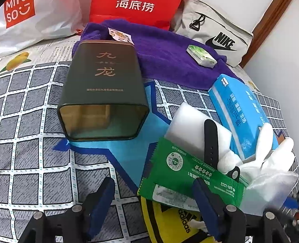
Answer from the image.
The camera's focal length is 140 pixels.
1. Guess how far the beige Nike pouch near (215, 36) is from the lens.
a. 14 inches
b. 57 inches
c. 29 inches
a
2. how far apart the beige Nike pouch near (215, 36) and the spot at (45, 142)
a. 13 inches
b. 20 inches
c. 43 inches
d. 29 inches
b
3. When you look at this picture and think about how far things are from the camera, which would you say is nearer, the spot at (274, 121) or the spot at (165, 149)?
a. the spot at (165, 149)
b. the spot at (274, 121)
a
